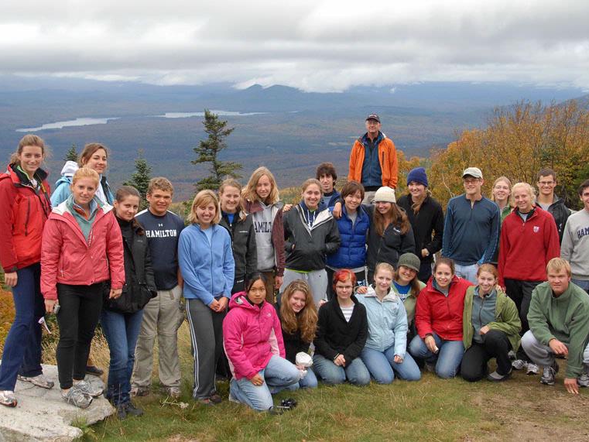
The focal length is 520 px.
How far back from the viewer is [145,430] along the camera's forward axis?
16.7 feet

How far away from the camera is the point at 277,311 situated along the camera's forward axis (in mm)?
6124

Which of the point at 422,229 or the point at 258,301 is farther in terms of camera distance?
the point at 422,229

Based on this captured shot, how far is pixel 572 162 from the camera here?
109 ft

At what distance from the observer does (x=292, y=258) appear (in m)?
6.68

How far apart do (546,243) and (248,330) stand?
3696 mm

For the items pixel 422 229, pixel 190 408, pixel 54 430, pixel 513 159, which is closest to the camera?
pixel 54 430

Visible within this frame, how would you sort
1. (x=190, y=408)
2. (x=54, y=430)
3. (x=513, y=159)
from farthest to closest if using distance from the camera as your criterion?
1. (x=513, y=159)
2. (x=190, y=408)
3. (x=54, y=430)

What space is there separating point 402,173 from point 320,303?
48.0 meters

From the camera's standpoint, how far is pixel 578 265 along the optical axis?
6.35 metres

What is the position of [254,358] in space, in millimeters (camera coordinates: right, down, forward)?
(-432, 1470, 5623)

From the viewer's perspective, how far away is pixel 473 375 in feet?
19.9

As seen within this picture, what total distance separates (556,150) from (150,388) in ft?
100

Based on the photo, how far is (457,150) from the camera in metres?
44.0

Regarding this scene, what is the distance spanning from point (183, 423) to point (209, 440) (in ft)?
1.43

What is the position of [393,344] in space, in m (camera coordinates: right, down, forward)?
(1.21, 1.51, 6.39)

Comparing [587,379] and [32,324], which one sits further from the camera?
[587,379]

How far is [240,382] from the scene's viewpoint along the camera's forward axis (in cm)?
564

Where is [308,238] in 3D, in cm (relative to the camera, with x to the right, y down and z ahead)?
(18, 22, 663)

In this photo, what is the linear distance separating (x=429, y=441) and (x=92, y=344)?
25.2ft

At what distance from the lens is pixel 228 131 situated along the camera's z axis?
30546mm

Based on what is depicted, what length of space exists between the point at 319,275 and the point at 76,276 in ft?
10.1

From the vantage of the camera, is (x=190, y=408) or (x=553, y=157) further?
(x=553, y=157)
